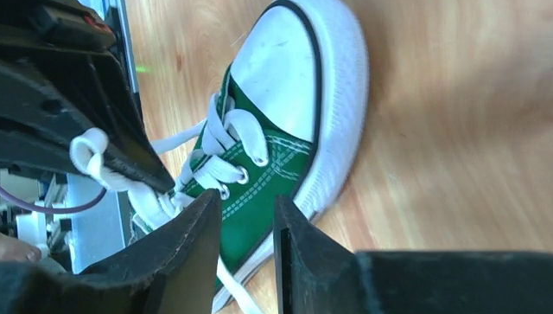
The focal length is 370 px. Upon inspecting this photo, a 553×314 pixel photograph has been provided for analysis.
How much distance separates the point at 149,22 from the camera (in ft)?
1.354

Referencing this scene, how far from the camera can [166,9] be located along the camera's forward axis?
37.3 centimetres

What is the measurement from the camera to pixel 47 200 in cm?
94.7

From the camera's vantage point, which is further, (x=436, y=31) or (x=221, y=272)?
(x=221, y=272)

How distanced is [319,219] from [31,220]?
1092mm

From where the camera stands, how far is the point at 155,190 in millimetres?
199

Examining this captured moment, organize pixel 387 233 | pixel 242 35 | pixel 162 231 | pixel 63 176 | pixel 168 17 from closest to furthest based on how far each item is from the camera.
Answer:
1. pixel 162 231
2. pixel 387 233
3. pixel 242 35
4. pixel 168 17
5. pixel 63 176

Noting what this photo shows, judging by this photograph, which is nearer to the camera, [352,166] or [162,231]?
[162,231]

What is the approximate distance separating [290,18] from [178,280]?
0.408 ft

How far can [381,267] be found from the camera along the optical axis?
3.4 cm

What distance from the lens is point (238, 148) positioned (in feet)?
0.633

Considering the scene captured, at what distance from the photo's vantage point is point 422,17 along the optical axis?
16.0cm

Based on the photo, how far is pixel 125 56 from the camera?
482 mm

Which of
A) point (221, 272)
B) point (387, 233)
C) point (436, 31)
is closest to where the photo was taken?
point (436, 31)

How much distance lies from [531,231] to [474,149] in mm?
34

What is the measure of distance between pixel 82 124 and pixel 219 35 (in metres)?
0.166

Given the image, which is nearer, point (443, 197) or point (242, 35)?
point (443, 197)

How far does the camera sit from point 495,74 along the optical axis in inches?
5.46

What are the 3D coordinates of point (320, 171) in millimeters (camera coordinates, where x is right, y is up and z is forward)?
(21, -7, 178)

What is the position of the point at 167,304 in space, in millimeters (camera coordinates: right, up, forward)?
(-21, -28, 70)

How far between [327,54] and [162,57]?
0.276m

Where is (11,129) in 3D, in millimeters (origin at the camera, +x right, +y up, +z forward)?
(-104, 11, 140)

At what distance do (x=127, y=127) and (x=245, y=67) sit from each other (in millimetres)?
71
